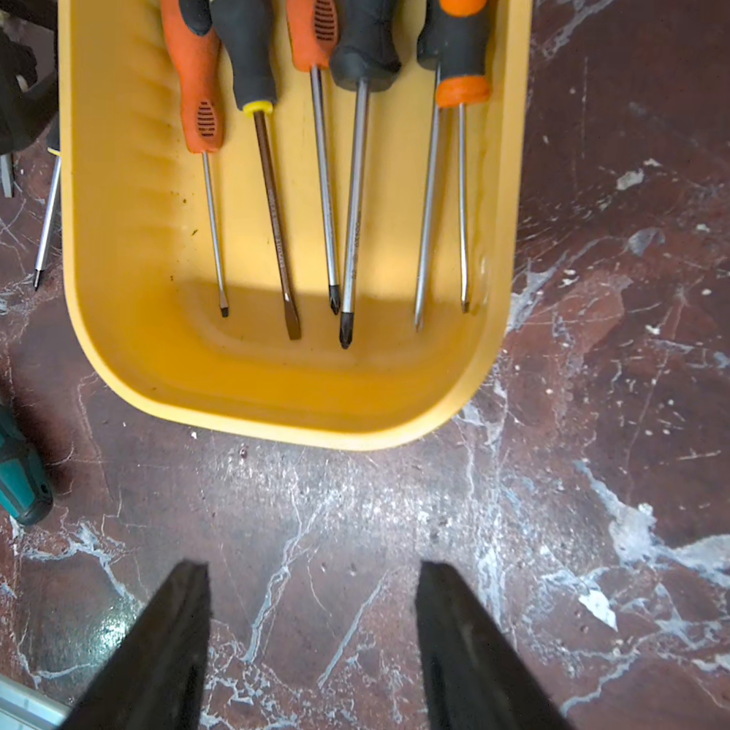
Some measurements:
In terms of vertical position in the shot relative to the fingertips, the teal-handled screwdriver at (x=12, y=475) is further up.
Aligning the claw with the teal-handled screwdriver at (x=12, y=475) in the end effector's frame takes 16.5 centimetres left and 11.4 centimetres down.
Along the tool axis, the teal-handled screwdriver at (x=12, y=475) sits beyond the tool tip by 13.9 centimetres.
